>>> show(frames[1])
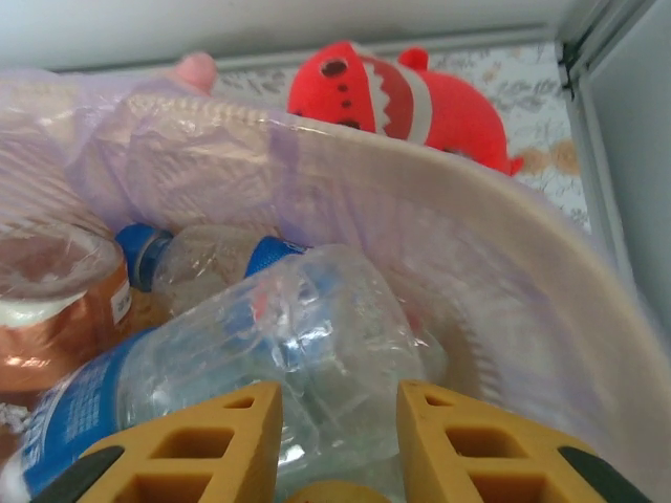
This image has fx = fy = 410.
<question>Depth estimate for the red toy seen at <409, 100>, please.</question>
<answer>Roughly 34.5 cm</answer>
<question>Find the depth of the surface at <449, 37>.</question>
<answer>Roughly 46.3 cm</answer>
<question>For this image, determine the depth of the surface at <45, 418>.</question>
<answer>Roughly 12.6 cm</answer>
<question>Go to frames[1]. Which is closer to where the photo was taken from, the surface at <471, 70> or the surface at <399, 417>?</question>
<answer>The surface at <399, 417></answer>
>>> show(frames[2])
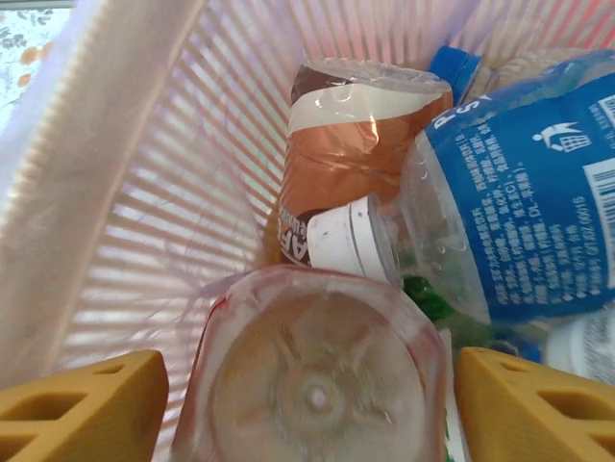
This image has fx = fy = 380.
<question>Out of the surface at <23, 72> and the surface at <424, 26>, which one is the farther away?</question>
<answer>The surface at <23, 72></answer>
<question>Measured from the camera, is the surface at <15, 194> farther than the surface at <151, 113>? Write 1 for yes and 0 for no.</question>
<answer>0</answer>
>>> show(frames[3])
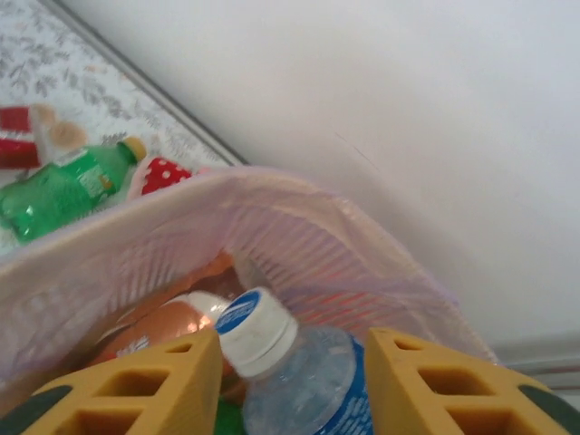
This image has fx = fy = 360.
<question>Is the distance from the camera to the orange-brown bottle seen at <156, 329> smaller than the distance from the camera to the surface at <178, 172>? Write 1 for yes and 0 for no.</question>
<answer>1</answer>
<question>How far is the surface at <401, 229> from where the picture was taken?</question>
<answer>Roughly 50.2 cm</answer>
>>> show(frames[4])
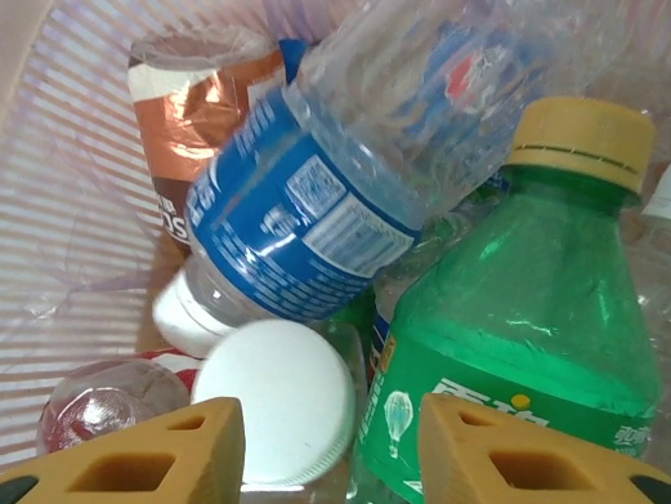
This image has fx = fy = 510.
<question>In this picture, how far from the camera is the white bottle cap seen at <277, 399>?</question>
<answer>Roughly 12.6 cm</answer>
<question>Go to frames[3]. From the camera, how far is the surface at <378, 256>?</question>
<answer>Roughly 18.4 cm</answer>
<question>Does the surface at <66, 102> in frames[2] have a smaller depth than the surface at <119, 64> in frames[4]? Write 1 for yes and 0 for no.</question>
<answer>1</answer>
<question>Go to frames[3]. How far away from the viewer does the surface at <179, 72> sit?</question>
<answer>Roughly 52.5 cm</answer>
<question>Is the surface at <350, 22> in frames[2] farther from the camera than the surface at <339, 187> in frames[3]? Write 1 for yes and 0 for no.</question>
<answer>0</answer>
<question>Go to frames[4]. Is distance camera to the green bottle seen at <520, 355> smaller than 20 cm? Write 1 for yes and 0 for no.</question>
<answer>1</answer>
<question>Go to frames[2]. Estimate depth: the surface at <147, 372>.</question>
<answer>Roughly 8.4 cm</answer>
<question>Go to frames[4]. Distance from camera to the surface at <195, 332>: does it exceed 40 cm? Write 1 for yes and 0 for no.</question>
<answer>0</answer>
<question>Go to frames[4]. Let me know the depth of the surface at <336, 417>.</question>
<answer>Roughly 12.4 cm</answer>
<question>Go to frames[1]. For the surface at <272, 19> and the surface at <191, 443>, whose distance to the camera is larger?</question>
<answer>The surface at <272, 19></answer>
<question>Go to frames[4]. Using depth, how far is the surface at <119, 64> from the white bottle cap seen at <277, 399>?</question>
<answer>Roughly 18.9 cm</answer>
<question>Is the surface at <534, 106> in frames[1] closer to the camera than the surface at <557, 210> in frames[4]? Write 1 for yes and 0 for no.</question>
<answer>0</answer>
